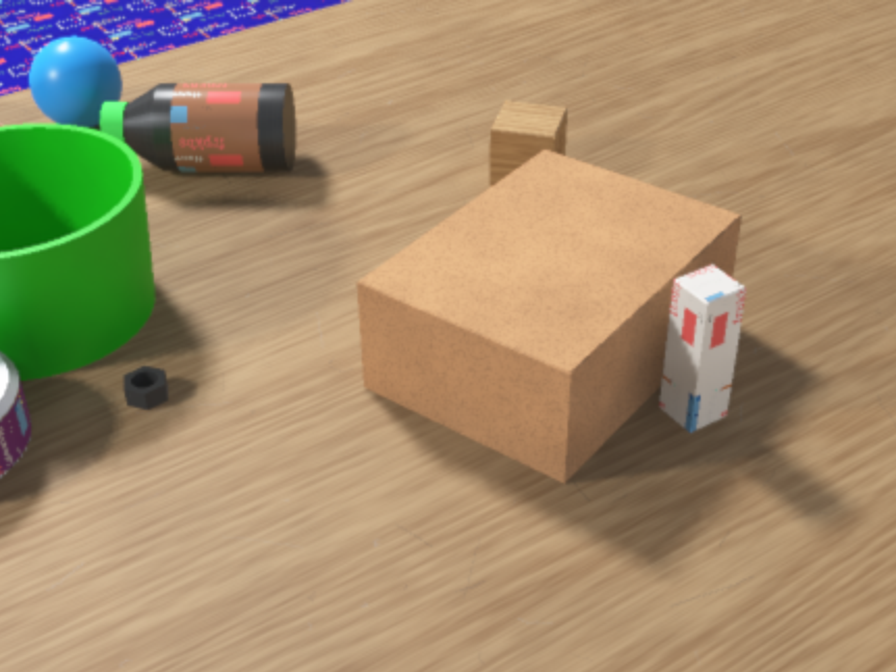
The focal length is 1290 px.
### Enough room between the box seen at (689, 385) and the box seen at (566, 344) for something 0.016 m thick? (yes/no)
No

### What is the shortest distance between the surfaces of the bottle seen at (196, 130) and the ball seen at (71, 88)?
0.024 m

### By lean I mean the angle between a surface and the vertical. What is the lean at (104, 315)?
4 degrees

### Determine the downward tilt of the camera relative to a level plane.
37 degrees

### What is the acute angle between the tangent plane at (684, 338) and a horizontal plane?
90 degrees

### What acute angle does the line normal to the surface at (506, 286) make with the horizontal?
90 degrees

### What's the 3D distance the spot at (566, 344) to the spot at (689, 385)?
0.070 m

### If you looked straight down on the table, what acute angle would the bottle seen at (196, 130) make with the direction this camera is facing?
88 degrees

